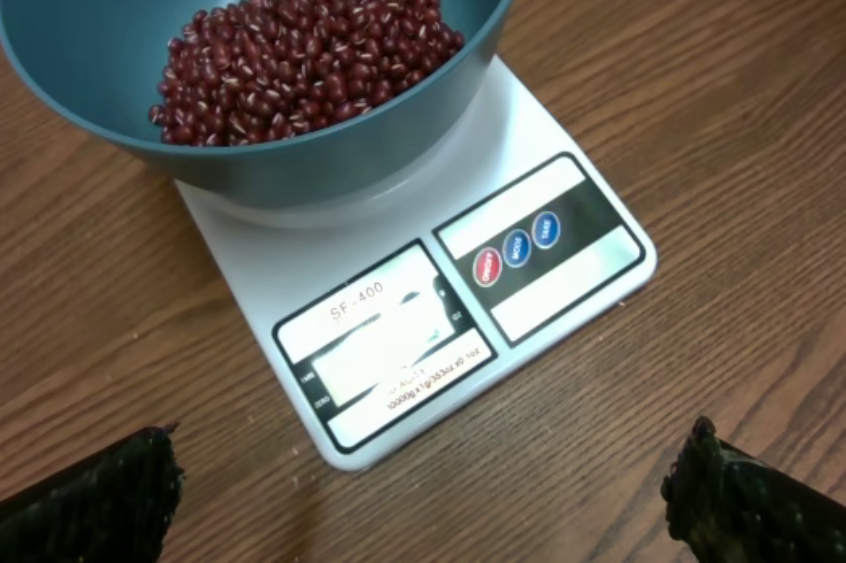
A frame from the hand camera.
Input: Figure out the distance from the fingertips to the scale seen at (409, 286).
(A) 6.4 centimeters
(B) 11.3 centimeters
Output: (B) 11.3 centimeters
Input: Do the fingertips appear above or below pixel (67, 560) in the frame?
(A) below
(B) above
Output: (B) above
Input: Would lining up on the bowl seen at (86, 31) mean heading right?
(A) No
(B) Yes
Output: (A) No
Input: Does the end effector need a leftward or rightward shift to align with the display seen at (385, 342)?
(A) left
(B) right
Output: (A) left
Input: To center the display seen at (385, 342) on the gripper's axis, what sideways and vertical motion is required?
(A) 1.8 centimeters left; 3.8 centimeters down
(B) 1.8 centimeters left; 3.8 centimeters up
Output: (A) 1.8 centimeters left; 3.8 centimeters down
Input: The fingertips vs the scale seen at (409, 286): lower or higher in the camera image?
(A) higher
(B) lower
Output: (B) lower
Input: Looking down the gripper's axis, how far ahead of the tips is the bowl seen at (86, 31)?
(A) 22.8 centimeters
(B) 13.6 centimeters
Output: (B) 13.6 centimeters
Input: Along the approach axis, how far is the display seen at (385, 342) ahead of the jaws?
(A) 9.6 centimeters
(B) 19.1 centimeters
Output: (A) 9.6 centimeters
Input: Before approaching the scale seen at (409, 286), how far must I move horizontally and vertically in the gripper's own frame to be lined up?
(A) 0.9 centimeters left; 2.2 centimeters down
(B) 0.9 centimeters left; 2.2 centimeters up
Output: (A) 0.9 centimeters left; 2.2 centimeters down
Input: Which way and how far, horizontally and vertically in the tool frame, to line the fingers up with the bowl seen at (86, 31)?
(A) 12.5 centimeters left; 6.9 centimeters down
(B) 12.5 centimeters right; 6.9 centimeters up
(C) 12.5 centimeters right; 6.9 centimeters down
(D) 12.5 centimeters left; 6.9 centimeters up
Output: (D) 12.5 centimeters left; 6.9 centimeters up
